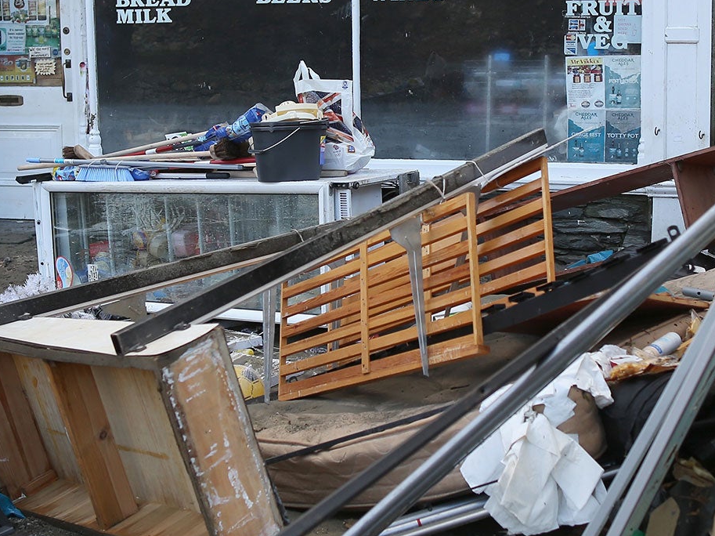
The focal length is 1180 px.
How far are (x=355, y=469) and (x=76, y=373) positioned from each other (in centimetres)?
92

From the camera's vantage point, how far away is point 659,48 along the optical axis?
7.18 meters

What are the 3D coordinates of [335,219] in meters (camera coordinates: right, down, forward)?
(-0.11, -0.24, 5.70)

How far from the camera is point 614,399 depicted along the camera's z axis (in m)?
3.71

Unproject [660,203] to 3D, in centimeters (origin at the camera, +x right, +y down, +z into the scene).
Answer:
(185, -40, 723)

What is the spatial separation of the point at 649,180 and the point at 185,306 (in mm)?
2287

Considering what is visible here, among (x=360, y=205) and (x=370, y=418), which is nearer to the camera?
(x=370, y=418)

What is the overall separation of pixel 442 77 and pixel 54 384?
4556mm

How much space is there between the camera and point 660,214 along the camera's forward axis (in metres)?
7.25

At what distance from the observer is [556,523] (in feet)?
11.3

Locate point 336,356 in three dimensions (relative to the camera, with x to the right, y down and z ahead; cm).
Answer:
(-8, 32, 438)

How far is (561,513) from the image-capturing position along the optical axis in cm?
346

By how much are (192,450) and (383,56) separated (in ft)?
15.9

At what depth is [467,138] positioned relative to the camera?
24.9 ft

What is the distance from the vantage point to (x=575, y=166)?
745cm

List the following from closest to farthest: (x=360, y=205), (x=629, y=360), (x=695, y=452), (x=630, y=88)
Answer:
(x=695, y=452) < (x=629, y=360) < (x=360, y=205) < (x=630, y=88)

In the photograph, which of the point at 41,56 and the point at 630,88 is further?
the point at 41,56

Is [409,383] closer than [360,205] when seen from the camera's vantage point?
Yes

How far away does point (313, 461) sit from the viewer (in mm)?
3799

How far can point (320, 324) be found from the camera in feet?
15.0

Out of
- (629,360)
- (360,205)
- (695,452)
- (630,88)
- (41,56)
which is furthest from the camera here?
(41,56)

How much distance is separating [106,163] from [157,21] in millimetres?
2043

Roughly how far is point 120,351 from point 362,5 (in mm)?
5138
